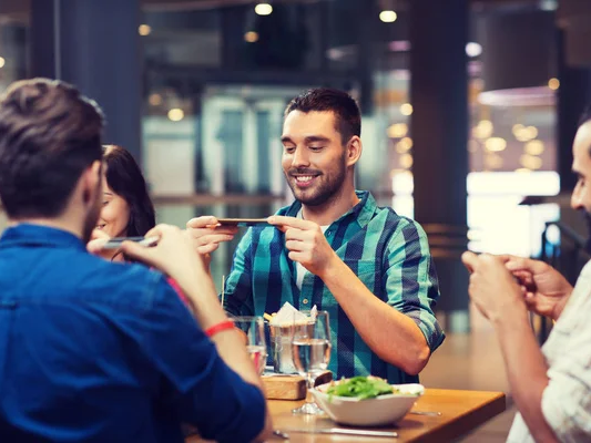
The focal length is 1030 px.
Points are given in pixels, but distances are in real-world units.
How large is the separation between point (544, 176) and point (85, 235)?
21.3m

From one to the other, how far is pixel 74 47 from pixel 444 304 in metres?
6.17

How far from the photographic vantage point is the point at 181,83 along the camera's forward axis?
12.1m

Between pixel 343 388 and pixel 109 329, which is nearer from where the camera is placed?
pixel 109 329

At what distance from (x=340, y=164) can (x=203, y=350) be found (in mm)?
1621

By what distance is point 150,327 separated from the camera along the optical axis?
64.1 inches

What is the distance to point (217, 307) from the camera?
6.09 feet

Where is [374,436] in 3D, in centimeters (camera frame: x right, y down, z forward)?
(17, 47, 224)

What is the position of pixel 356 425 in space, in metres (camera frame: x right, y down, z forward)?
(0.14, 0.46, 2.32)

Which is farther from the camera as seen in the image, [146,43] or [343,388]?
[146,43]

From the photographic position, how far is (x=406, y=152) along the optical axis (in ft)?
72.5

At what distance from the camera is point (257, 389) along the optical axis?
179 cm

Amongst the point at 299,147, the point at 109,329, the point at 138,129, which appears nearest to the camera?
the point at 109,329

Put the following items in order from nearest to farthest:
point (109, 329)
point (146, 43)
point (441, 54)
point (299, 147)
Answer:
point (109, 329) < point (299, 147) < point (441, 54) < point (146, 43)

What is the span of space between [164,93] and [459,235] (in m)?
4.00

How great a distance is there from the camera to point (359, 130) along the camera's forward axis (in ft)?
10.9

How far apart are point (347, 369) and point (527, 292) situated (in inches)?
29.0

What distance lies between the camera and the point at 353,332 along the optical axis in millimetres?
3011

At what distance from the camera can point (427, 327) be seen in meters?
2.94

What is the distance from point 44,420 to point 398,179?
21.5 meters

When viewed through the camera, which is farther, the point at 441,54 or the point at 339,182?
the point at 441,54

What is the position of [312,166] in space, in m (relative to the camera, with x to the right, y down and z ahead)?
(0.05, -0.17, 3.18)

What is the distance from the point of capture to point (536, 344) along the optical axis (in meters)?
2.12
